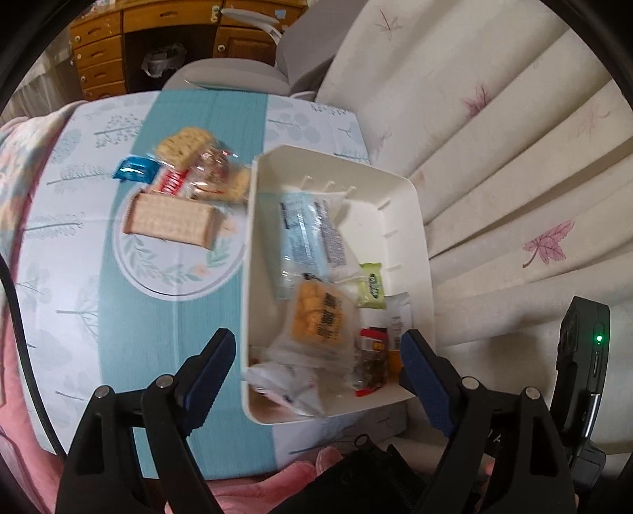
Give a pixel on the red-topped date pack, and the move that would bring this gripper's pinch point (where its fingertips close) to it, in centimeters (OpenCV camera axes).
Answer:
(372, 352), offset (7.6, 7.7, 17.3)

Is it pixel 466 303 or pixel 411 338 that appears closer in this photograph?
pixel 411 338

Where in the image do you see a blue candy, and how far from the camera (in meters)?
(133, 170), 0.252 meters

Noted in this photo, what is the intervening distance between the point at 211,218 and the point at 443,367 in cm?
29.4

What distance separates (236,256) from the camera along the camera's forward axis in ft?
1.002

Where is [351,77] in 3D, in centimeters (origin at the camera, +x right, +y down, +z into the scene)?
(7.6, -39.7, 38.9)

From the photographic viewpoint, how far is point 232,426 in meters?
0.248

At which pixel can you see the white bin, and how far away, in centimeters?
(419, 222), 32.7 centimeters

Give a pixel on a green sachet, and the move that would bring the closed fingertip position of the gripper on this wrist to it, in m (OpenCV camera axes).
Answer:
[372,287], offset (0.084, -0.007, 0.221)

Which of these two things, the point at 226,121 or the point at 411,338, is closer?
the point at 411,338

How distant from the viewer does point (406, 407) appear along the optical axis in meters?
0.343

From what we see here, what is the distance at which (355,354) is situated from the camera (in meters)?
0.279

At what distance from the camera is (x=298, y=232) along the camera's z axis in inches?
12.31

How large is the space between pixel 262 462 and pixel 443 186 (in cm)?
44.5

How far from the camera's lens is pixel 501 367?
199 mm

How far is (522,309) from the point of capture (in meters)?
0.171

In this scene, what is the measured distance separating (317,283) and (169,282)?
7.27 inches

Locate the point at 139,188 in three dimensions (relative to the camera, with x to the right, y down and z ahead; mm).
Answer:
(-255, -116, 271)

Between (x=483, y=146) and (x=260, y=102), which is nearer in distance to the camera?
(x=483, y=146)

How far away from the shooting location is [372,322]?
0.354 meters

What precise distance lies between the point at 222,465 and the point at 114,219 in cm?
36.4

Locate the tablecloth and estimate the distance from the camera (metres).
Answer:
[131,316], 0.234 metres

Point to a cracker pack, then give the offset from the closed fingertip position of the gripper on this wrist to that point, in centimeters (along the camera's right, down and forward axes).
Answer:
[172, 218], offset (-18.2, -9.9, 13.7)
